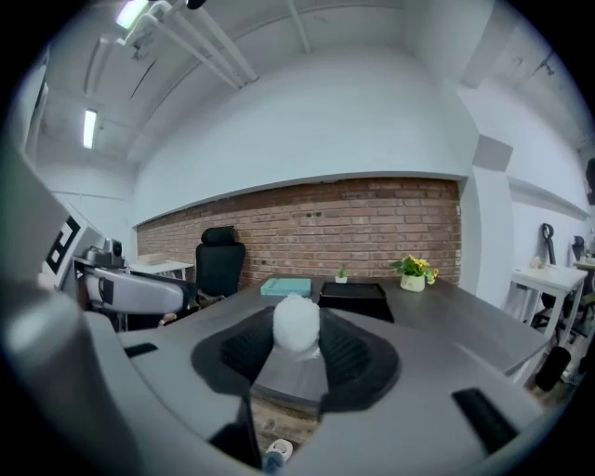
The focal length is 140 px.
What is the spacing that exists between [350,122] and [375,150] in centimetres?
27.3

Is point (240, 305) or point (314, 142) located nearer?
point (240, 305)

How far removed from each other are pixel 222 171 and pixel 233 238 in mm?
603

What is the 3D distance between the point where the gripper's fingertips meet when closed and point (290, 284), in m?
0.659

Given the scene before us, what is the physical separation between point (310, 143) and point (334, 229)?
60.5 cm

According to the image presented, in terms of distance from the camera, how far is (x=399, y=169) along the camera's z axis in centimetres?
68.1

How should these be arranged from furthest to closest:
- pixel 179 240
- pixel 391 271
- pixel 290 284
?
pixel 179 240 → pixel 391 271 → pixel 290 284

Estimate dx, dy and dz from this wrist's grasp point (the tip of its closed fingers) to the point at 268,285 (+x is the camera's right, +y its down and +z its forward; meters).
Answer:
(-0.152, 0.200, 0.598)

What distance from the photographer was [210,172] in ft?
3.683

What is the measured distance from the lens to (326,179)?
0.872 m

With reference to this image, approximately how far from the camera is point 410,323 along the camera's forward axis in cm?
34.3

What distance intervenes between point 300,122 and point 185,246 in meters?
1.795

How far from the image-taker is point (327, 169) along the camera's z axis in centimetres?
81.2

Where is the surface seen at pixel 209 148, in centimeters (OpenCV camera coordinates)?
(-90.3, -90.8, 114.2)

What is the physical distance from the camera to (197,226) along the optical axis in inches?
53.51

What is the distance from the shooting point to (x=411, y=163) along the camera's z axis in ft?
2.151

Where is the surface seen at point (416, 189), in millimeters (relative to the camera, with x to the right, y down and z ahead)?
(795, -329, 760)

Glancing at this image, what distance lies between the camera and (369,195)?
860 millimetres

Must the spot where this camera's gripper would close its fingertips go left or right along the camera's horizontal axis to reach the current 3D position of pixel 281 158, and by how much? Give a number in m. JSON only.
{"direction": "left", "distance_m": 0.115}

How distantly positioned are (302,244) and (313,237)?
0.097m

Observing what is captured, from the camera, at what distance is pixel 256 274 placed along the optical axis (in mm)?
1123

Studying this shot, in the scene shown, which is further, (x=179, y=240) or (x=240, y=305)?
(x=179, y=240)

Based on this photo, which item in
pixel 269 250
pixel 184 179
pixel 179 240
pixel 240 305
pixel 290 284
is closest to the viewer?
pixel 240 305

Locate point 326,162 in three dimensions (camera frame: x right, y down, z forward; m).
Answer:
(0.177, -0.475, 0.813)

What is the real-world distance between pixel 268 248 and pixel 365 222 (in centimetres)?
73.9

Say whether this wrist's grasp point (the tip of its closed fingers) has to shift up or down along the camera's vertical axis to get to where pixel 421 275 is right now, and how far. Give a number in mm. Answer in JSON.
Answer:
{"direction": "down", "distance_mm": 137}

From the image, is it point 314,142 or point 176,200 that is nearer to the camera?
point 314,142
